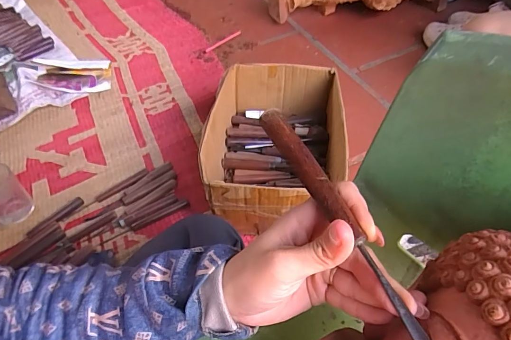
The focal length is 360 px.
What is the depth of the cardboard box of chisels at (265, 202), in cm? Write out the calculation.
Edge pixels: (260, 63), (260, 233)
True size: about 34.1 cm
Size in pixels = 233 - 63 = 170 px
Depth = focal length * true size / size in pixels = 360 * 34.1 / 170 = 72.2 cm
